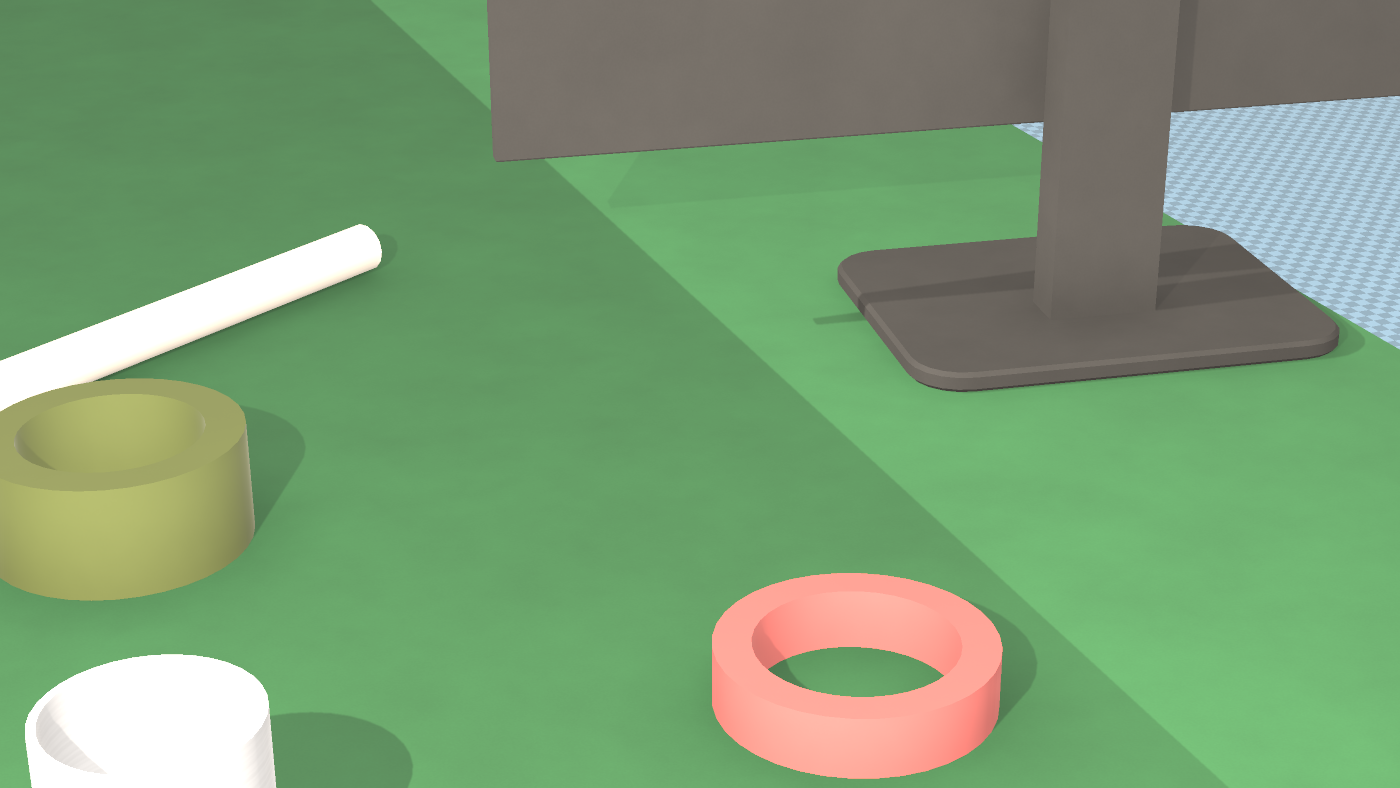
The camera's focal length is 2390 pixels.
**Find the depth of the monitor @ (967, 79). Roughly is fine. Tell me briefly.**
1147 millimeters or so.

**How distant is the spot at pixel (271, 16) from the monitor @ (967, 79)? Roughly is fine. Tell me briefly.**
Just about 749 millimeters.

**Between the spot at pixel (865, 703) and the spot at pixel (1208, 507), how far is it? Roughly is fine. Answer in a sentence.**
The distance is about 254 millimeters.

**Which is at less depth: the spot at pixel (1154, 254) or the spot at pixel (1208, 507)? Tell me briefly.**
The spot at pixel (1208, 507), by the look of it.

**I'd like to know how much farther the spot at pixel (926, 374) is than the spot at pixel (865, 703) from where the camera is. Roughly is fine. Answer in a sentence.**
Depth difference is 301 millimeters.

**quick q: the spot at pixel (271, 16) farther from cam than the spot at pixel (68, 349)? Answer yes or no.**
Yes.

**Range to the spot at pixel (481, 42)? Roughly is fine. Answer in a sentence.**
The depth is 1675 millimeters.

